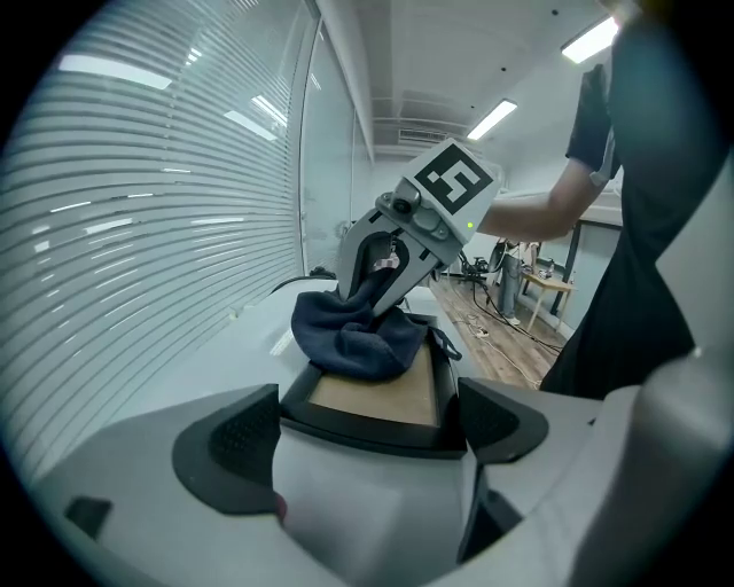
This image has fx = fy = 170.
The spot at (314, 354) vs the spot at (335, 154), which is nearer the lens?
the spot at (314, 354)

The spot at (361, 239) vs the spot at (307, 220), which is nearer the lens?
the spot at (361, 239)

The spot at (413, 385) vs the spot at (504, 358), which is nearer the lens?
the spot at (413, 385)

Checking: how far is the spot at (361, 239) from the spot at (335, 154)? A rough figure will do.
44 in

